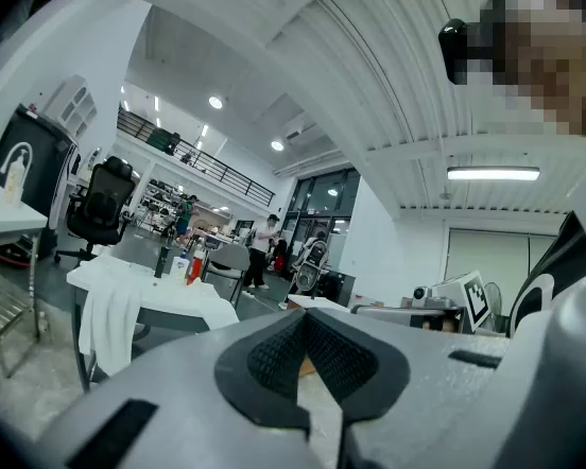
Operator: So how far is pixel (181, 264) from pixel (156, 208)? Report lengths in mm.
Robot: Around 5936 mm, point to point.
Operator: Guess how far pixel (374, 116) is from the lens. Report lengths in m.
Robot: The depth is 1.483 m.
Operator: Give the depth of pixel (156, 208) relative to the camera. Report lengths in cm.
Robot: Somewhere near 480.8 cm.
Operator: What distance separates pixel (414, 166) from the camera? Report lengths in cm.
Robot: Approximately 190.6 cm.
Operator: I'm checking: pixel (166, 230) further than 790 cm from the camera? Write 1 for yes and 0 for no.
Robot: 0
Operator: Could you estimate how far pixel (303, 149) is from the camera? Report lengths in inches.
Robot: It's about 242.0 in away.
